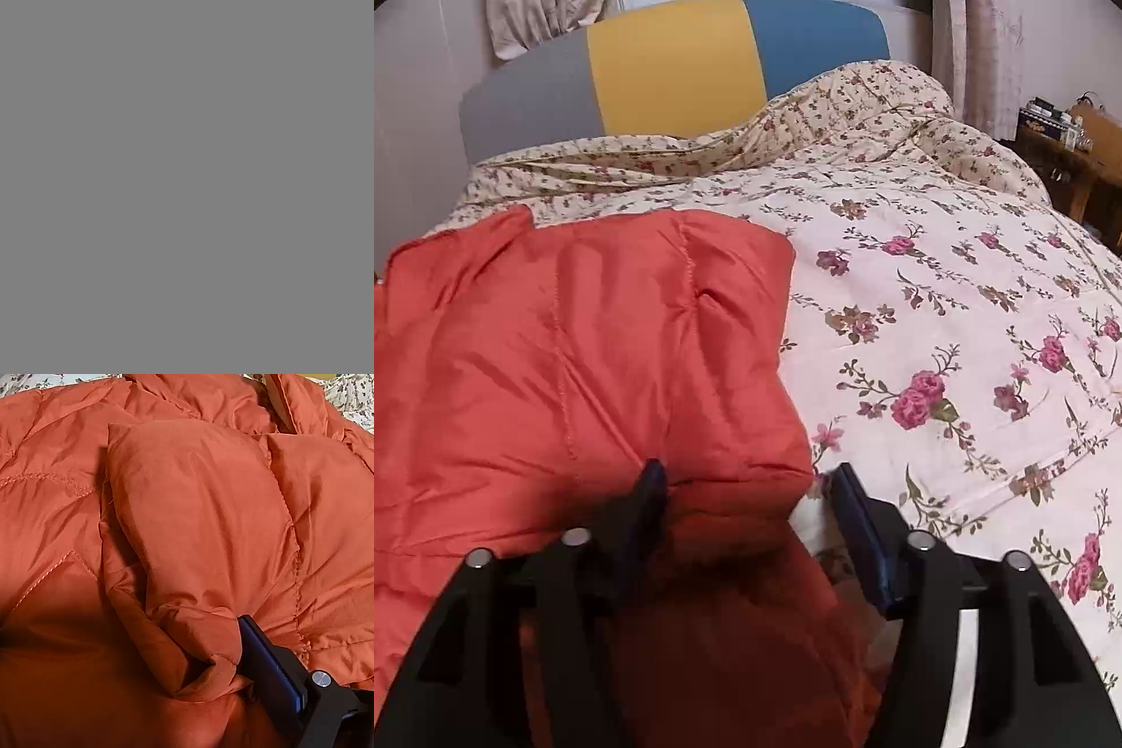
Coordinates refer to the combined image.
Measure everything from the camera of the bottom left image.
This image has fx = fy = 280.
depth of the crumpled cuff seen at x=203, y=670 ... 0.090 meters
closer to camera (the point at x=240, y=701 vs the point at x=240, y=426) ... the point at x=240, y=701
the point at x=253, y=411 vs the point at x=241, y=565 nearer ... the point at x=241, y=565
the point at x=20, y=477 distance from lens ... 0.122 meters
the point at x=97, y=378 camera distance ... 0.389 meters
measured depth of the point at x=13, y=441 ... 0.136 meters
